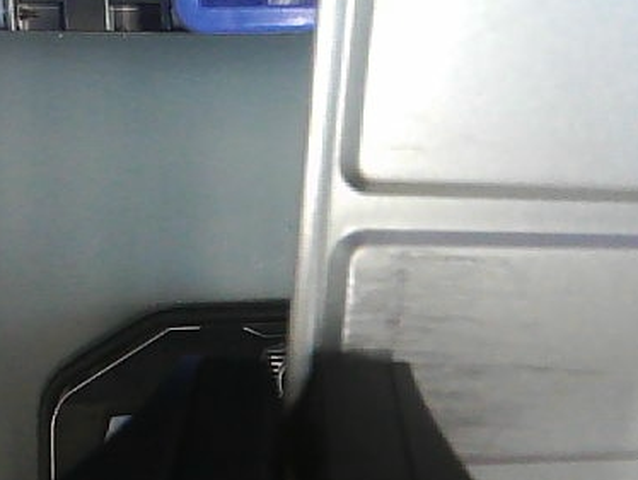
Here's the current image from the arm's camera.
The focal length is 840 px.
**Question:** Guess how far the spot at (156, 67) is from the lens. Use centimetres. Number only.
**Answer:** 97.9

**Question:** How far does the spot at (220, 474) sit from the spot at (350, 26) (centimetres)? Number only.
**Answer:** 6.7

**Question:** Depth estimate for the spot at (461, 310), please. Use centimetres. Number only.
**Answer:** 13.5

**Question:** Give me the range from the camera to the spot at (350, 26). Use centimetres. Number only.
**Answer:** 12.1

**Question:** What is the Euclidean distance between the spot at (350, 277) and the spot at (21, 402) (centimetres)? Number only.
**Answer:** 96.4

